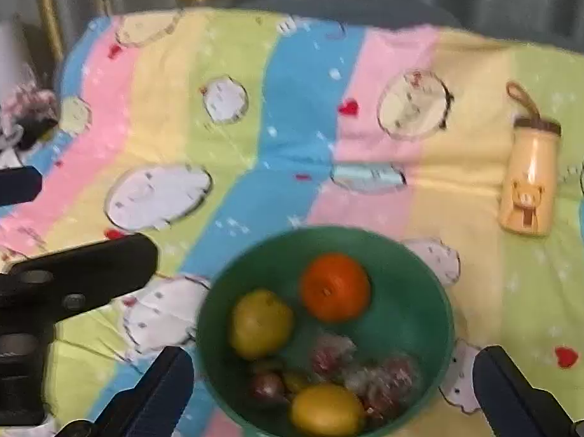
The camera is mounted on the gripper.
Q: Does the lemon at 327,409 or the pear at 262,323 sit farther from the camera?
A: the pear
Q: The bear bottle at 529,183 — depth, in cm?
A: 42 cm
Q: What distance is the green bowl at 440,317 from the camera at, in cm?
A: 31 cm
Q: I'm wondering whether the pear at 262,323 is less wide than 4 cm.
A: no
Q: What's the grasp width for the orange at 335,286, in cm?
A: 7 cm
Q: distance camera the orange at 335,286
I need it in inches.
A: 14 in
